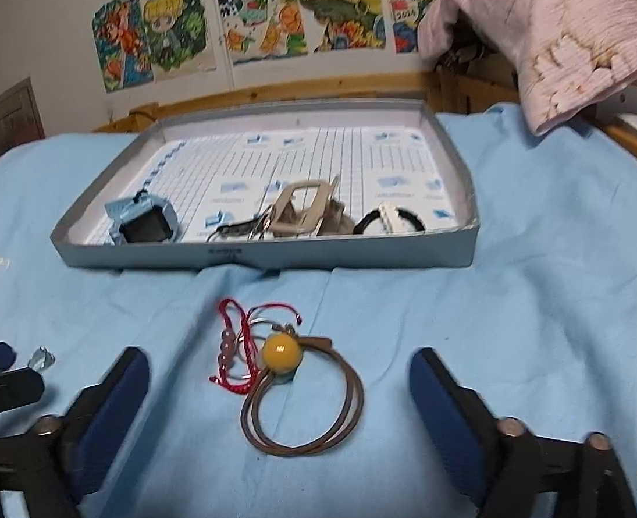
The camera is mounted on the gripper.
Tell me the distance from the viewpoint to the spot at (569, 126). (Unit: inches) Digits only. 11.1
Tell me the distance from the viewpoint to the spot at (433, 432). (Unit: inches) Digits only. 3.7
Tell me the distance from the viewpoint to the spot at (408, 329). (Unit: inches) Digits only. 6.3
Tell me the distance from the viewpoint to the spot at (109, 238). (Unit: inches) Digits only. 11.6
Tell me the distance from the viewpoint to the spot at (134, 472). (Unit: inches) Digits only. 4.4
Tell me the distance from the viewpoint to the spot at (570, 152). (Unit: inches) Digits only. 9.8
